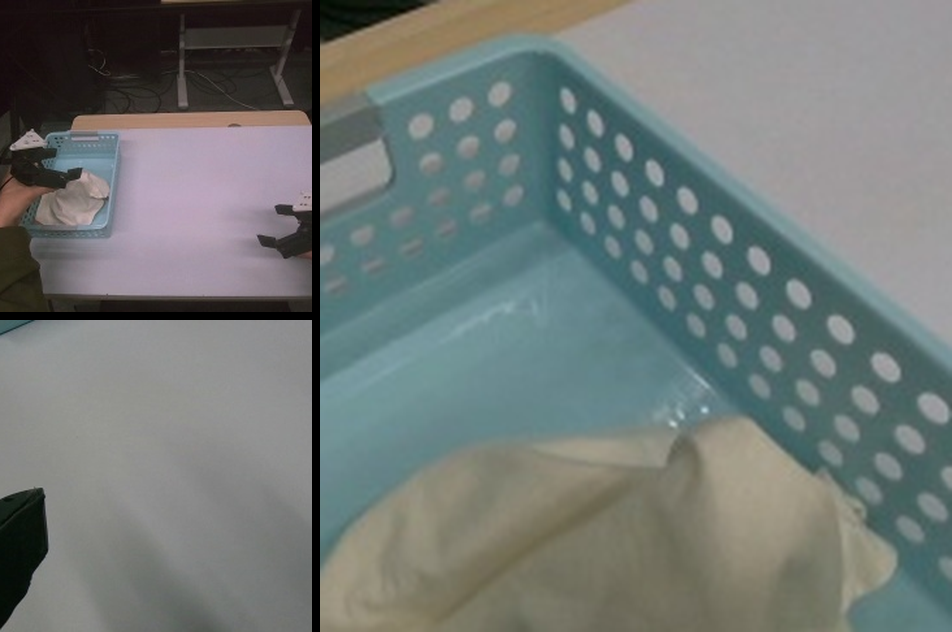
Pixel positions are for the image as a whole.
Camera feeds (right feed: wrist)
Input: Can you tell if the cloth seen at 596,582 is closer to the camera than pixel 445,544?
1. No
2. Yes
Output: 2
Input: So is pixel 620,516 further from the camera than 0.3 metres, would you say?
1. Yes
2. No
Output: 2
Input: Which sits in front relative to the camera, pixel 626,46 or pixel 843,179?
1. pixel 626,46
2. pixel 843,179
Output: 2
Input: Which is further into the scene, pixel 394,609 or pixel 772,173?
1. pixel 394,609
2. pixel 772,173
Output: 2
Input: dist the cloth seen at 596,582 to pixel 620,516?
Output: 0.013 metres.
